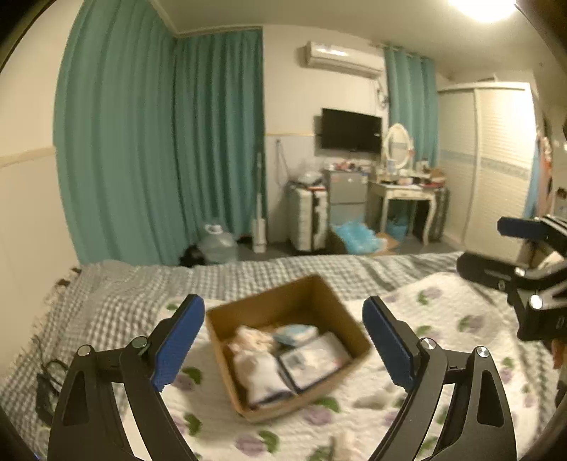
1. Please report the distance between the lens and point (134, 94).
Roughly 96.2 centimeters from the viewpoint.
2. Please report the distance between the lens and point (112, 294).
Roughly 40.5 centimeters from the viewpoint.
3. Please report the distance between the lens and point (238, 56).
Roughly 164.0 centimeters from the viewpoint.
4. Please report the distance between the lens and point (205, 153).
Roughly 199.6 centimeters from the viewpoint.
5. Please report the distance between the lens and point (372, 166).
Roughly 217.7 centimeters from the viewpoint.
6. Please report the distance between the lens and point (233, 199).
Roughly 219.5 centimeters from the viewpoint.
